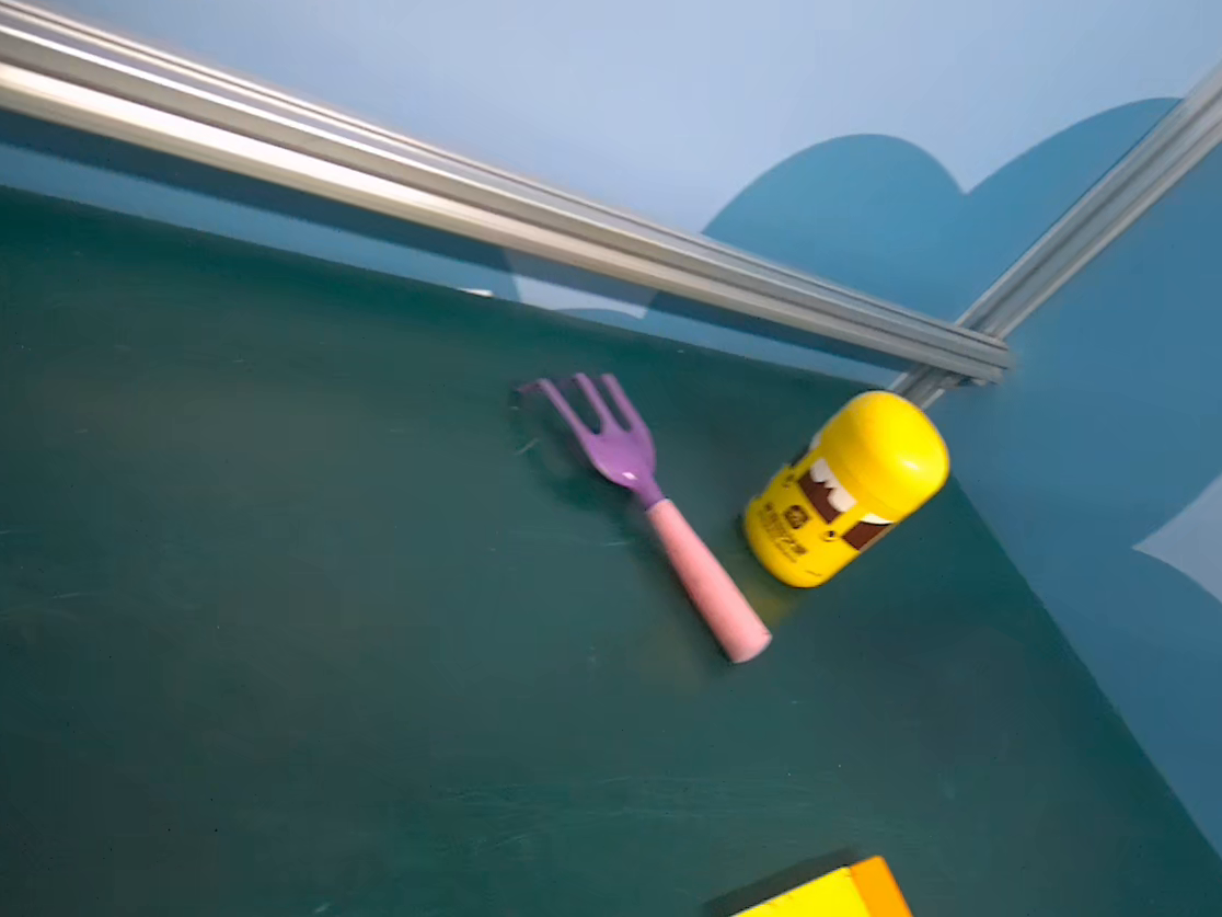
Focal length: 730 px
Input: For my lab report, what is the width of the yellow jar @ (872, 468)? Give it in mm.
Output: Somewhere near 63 mm.
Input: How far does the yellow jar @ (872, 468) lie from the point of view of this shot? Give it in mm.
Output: 414 mm from the camera.
